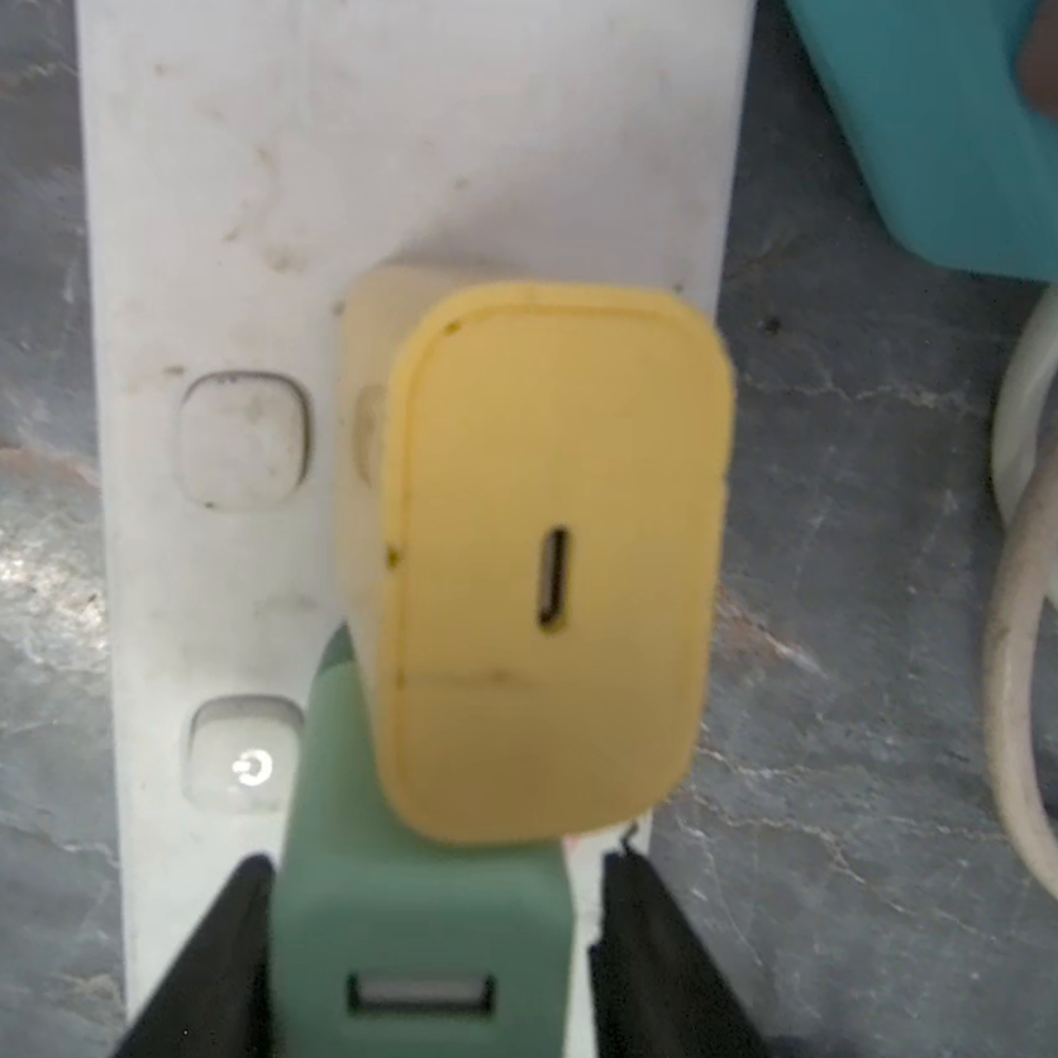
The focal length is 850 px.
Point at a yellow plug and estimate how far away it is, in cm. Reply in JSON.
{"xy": [556, 557], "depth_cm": 7.0}
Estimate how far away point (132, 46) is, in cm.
9.6
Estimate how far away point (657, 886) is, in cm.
8.7
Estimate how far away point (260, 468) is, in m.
0.107
